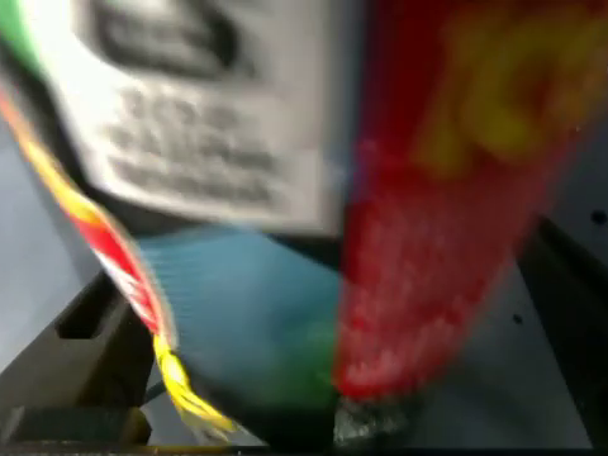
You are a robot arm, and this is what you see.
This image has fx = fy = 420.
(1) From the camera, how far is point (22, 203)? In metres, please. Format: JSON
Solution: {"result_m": 0.286}
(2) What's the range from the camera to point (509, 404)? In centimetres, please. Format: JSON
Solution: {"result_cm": 19.0}
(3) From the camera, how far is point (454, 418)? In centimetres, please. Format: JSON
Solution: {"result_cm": 18.9}
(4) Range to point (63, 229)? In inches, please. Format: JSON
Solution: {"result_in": 10.6}
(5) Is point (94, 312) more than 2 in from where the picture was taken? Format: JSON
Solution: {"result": true}
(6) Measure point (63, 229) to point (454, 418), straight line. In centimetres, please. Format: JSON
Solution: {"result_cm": 25.2}
